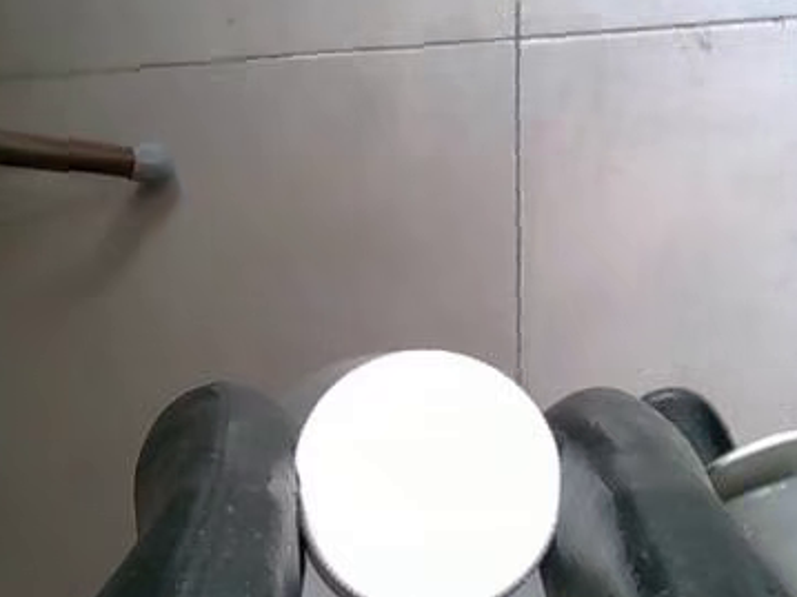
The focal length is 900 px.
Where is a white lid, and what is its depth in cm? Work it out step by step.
Position in the image: (429, 464)
Opposite edges: (300, 483), (558, 483)
Size in the image = 558 - 300 = 258 px
True size ≈ 2.6 cm
Depth = focal length × true size / size in the image = 900 × 2.6 / 258 = 9.1 cm
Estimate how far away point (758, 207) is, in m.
0.612
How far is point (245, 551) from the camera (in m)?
0.070
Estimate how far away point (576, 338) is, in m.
0.648
